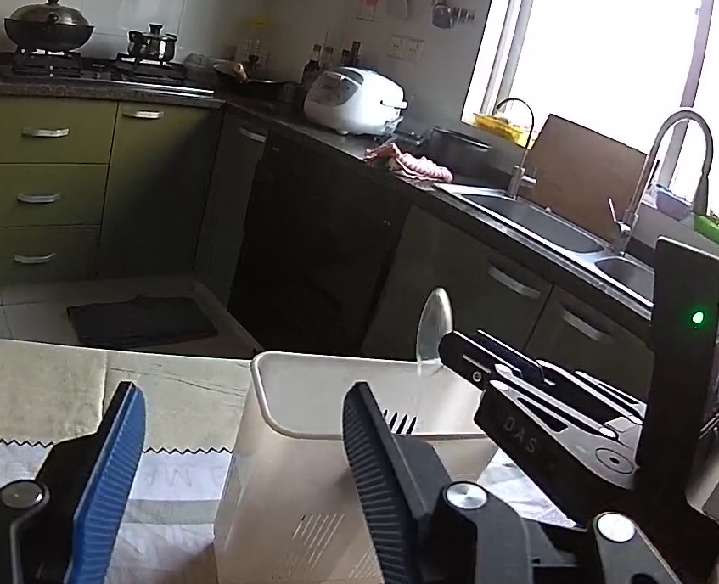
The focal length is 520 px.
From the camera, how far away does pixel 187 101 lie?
62.86 inches

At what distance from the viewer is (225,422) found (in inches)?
17.23

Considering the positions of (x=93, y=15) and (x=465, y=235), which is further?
(x=93, y=15)

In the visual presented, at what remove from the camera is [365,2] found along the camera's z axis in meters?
1.90

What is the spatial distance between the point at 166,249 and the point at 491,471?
65.44 inches

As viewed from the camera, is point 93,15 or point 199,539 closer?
point 199,539

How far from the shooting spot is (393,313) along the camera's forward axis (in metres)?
1.29

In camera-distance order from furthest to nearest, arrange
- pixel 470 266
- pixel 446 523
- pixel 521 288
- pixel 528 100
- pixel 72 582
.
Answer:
pixel 528 100
pixel 470 266
pixel 521 288
pixel 446 523
pixel 72 582

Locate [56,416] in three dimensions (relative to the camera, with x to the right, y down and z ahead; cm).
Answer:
(-23.9, 10.5, 36.3)

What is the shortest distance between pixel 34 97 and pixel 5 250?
20.86 inches

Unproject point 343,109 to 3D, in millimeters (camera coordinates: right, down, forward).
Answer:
(-35, -558, 1549)

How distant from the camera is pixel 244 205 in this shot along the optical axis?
5.541 feet

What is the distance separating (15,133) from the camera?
1255mm

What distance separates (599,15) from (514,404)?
1.70 meters

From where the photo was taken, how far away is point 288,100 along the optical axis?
1.93 meters

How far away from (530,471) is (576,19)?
5.723 feet

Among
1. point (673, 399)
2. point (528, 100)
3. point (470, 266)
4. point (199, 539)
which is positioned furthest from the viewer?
point (528, 100)

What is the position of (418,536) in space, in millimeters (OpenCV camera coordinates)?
(12, 41, 82)

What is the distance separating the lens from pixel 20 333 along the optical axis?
1.44 m

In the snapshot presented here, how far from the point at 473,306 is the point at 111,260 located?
1.29m

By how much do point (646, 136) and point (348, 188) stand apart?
954 millimetres

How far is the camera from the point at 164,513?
32.8 centimetres

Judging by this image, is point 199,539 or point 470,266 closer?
point 199,539
